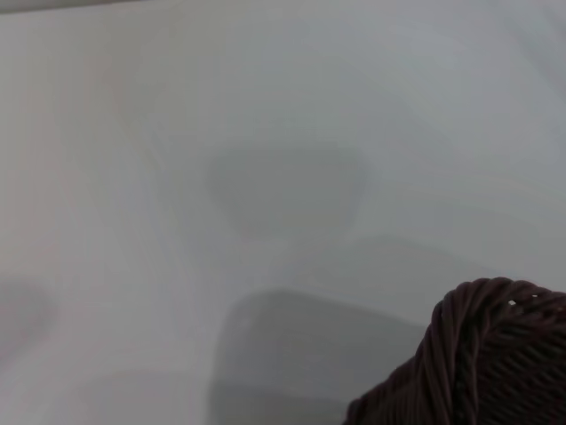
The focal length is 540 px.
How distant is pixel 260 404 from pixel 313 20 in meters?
0.28

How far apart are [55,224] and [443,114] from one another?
0.863 feet

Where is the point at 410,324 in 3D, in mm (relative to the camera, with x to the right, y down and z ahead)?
(69, 61, 295)

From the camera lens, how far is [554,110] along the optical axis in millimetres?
418

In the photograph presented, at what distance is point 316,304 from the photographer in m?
0.29

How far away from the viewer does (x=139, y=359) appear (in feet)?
0.82

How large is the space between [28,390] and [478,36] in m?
0.40

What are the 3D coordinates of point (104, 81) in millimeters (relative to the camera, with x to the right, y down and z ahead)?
(-106, -78, 323)

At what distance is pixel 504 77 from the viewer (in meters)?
0.42

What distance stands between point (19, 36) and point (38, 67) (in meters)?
0.02

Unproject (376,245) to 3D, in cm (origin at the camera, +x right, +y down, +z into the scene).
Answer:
(5.4, 1.9, 31.5)

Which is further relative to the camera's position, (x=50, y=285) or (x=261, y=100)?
(x=261, y=100)

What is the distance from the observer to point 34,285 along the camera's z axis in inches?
10.06

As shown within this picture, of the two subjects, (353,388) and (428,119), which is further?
(428,119)

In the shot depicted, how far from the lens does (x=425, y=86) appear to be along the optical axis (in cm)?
39.3

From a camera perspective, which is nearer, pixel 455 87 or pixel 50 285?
pixel 50 285

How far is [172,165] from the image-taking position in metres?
0.31

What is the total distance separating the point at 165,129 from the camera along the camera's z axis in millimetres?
321

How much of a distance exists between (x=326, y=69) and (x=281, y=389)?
0.736 feet

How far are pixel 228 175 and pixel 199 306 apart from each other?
0.08 m

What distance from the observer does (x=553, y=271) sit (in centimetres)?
34.1
